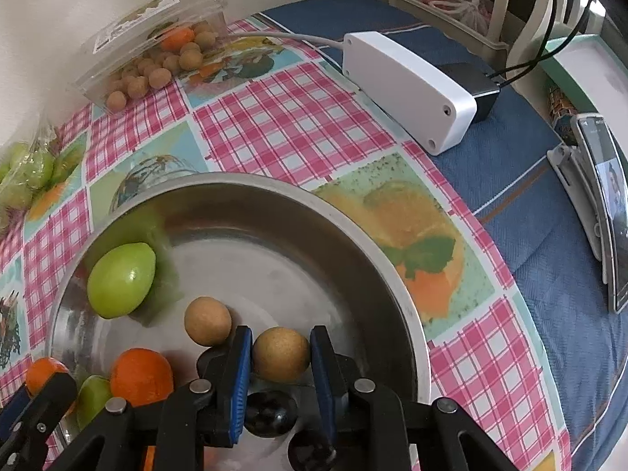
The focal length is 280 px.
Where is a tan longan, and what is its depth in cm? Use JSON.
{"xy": [281, 354], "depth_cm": 11.0}
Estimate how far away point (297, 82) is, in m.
0.206
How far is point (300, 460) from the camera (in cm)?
11.0
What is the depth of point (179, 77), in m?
0.246
